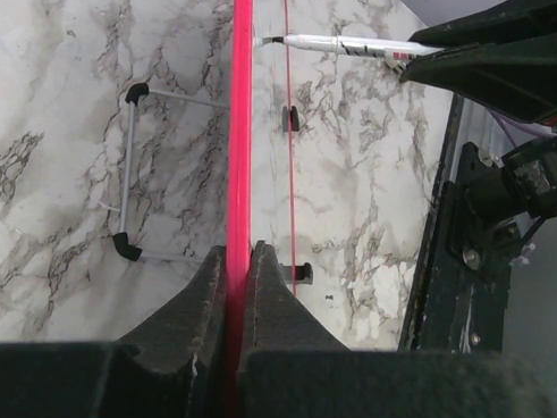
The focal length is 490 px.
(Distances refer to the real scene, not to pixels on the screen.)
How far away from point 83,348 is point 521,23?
0.272 meters

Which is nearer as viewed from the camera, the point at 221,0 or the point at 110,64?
the point at 110,64

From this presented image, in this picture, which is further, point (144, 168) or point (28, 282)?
point (144, 168)

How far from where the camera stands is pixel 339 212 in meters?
0.515

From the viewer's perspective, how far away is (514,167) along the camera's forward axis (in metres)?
0.562

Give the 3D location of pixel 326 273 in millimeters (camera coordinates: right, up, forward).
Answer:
(45, -61, 476)

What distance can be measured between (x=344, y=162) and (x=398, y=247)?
0.110 meters

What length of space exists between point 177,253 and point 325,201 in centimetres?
17.6

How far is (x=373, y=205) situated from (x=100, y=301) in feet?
1.031

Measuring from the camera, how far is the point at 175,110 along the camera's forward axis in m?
0.443

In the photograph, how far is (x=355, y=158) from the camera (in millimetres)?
560

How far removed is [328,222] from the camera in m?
0.501

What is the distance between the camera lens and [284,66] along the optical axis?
1.789 ft

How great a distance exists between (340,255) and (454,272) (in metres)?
0.164

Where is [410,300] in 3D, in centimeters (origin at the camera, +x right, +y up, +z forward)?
(13.9, -9.7, 52.7)

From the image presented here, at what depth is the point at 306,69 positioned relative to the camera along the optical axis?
0.566 m

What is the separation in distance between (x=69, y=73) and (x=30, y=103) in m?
0.046

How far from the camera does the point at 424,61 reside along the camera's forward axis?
0.268 m

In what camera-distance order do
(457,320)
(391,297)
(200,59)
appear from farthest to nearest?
(457,320), (391,297), (200,59)

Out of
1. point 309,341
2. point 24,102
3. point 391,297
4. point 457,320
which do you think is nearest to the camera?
point 309,341

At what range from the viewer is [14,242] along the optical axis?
0.330 metres

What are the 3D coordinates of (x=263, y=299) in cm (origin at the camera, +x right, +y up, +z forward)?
(-0.3, -1.8, 9.9)

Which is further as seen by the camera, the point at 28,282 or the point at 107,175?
the point at 107,175
